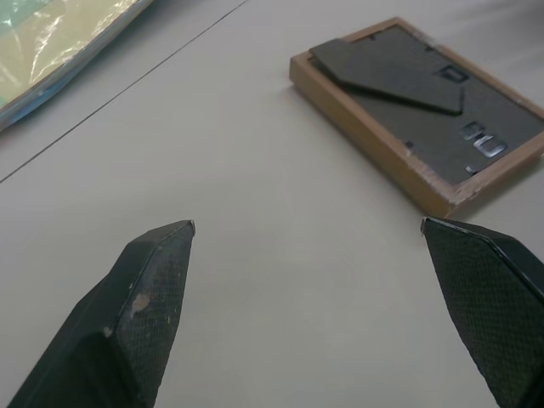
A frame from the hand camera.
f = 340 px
1. Judging from the image, how far is pixel <395, 37> from pixel <405, 57> in centimeters? Format: JSON
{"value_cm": 2.8}
2. How distant is pixel <468, 283> from pixel <454, 271> in centimeters? Format: JSON
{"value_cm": 0.7}
3. Estimate the camera's range to pixel <529, 390>. (Unit: centimeters) Format: JSON
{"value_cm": 6.1}
